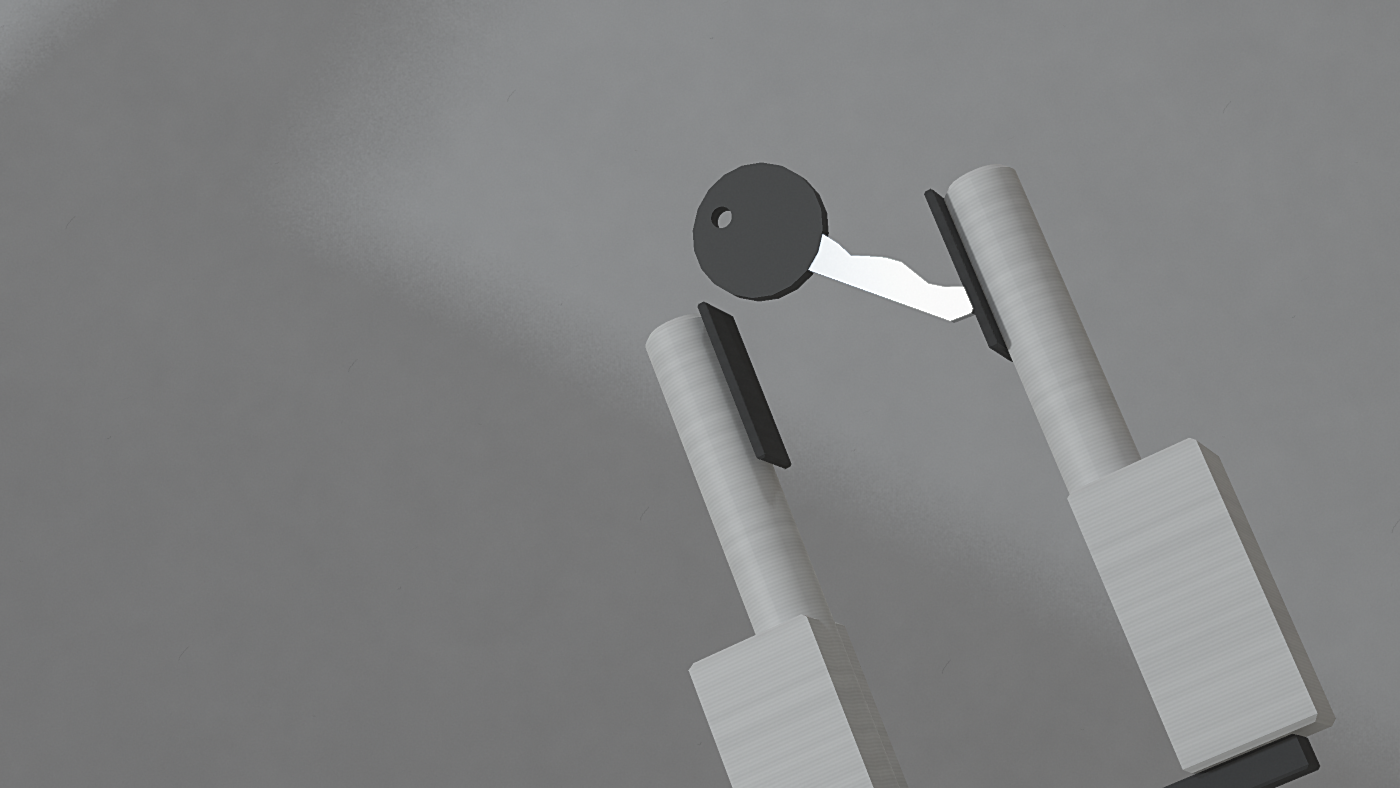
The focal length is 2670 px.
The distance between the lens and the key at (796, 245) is 480 mm.
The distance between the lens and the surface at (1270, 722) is 428 mm.
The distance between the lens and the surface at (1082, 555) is 1493 mm.
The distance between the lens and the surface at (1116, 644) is 1478 mm.
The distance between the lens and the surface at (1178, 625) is 436 mm.
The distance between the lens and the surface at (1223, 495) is 440 mm.
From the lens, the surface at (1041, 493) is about 1503 mm away.
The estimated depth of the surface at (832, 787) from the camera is 453 mm.
